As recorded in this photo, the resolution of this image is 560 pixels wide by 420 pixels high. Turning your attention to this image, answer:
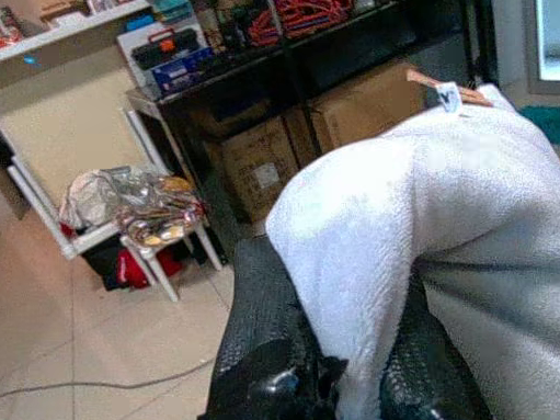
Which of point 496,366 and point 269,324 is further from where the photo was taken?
point 496,366

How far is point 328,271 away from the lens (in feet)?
0.204

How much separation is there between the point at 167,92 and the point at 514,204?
1.436 metres

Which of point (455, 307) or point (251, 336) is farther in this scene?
point (455, 307)

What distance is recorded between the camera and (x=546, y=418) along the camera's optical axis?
8.2cm

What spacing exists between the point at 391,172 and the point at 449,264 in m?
0.033

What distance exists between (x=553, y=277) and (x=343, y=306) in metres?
0.048

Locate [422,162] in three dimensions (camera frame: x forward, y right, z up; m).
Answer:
(0.070, 0.023, 0.007)

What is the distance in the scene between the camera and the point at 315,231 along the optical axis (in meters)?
0.065

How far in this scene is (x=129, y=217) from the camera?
5.006ft

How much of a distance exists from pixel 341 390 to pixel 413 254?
25 mm

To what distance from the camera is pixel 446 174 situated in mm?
73

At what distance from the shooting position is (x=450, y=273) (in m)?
0.089

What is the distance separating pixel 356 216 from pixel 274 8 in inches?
55.50

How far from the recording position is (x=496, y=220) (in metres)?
0.078

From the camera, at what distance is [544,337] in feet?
0.272

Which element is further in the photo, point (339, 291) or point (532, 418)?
point (532, 418)

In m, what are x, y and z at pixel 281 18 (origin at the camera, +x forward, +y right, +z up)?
(1.379, 0.006, 0.590)

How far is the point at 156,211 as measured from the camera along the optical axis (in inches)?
58.92

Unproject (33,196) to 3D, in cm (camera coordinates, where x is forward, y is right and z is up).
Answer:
(169.9, -93.0, 4.9)
